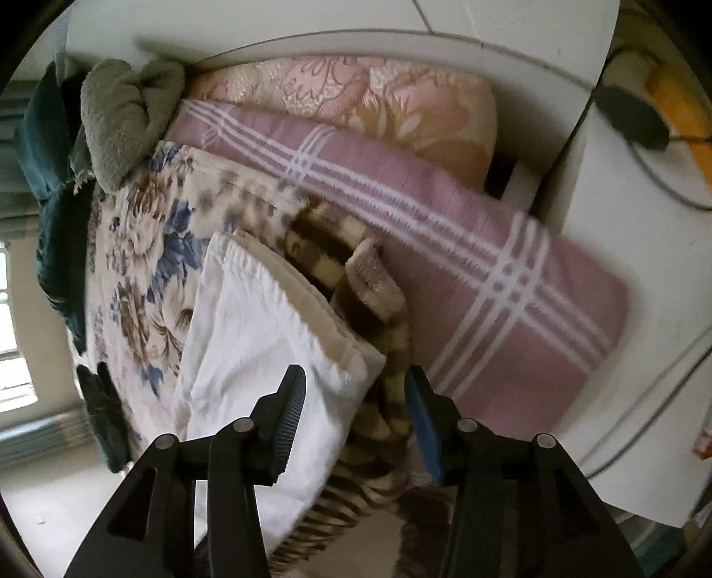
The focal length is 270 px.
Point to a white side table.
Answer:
(645,222)

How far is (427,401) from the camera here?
0.294 ft

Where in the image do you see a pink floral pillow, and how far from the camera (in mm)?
[382,93], 172 mm

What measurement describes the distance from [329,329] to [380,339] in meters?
0.029

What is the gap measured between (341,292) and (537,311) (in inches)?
4.17

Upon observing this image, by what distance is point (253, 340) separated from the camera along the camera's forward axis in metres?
0.171

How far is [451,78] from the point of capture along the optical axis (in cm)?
14.6

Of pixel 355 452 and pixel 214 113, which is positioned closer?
pixel 355 452

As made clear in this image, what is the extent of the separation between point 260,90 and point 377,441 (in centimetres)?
35.1

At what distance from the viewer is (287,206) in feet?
0.577

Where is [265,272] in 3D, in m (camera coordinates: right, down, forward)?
(-0.052, -0.018, 0.155)

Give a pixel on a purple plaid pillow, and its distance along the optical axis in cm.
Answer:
[467, 248], 13.4 cm

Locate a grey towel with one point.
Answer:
(124, 124)

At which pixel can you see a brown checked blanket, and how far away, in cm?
[382, 400], 15.4 cm

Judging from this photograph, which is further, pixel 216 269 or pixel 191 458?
pixel 216 269

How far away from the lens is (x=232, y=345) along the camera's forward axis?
185 mm

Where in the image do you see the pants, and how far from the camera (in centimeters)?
[249,337], 17.2 centimeters

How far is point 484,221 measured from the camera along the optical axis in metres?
0.132

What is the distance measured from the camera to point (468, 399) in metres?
0.136

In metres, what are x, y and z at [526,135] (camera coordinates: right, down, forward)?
(0.190, -0.183, 0.215)

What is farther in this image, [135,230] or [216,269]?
[135,230]

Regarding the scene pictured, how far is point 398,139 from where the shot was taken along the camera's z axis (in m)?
0.173

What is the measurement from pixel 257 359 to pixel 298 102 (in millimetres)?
230
